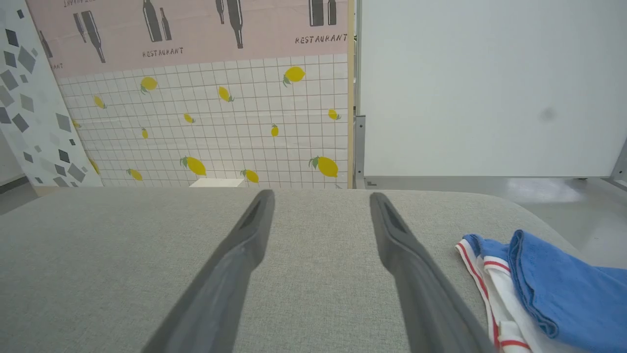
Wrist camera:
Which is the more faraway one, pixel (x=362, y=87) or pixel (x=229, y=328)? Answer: Pixel (x=362, y=87)
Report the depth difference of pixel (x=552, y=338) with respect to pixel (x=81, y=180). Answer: About -108.9cm
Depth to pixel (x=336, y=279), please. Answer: About 27.5cm
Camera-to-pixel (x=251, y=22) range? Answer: About 81.6cm
